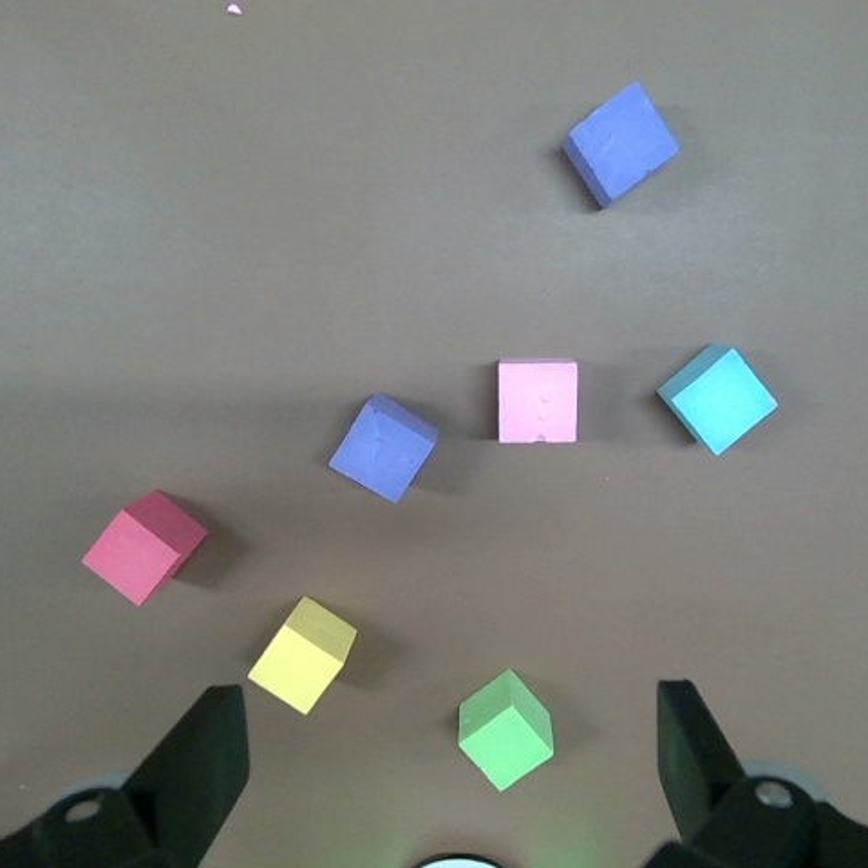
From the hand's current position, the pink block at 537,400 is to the right.
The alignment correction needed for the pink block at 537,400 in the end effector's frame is 4.4 cm right and 4.4 cm up.
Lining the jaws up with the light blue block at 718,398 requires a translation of 18.1 cm right and 4.6 cm up.
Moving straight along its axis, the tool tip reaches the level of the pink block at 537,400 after 37.8 cm.
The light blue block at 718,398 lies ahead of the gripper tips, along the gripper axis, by 37.3 cm.
